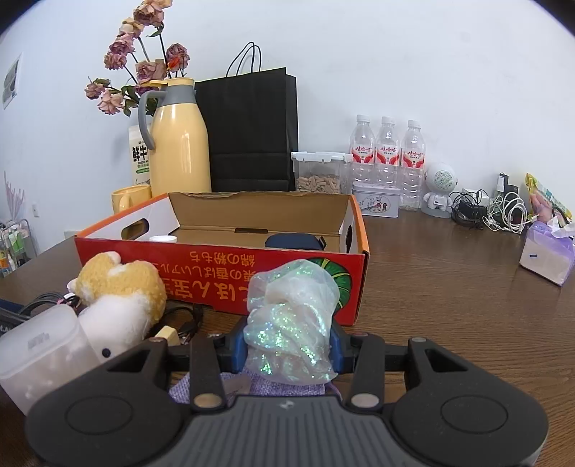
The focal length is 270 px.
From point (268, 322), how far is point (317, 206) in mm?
322

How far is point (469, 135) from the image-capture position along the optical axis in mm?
525

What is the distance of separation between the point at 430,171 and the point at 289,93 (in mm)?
378

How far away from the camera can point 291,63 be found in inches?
22.05

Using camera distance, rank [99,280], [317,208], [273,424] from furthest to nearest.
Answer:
[317,208] → [99,280] → [273,424]

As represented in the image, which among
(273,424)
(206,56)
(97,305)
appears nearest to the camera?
(273,424)

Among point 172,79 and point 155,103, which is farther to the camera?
point 155,103

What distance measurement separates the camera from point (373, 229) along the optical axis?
0.475m

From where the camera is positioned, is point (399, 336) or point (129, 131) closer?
point (399, 336)

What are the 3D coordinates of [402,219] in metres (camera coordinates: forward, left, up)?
(0.536, -0.246, 0.085)

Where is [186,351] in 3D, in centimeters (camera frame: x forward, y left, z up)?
(8.8, 3.7, -3.3)

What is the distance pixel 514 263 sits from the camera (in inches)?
13.28

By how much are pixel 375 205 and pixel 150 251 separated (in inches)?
17.98

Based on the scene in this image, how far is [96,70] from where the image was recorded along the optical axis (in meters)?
0.652

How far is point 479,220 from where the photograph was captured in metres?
0.515

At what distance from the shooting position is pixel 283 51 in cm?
54.9

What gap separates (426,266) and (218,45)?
2.534ft

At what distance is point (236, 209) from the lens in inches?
17.30

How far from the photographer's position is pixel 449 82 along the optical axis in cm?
48.0

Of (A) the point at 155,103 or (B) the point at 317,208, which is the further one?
(A) the point at 155,103

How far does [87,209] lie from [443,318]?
1289 mm

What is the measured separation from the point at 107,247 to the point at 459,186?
2.481 ft

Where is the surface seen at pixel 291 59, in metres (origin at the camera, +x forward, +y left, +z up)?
(0.556, -0.009, 0.522)
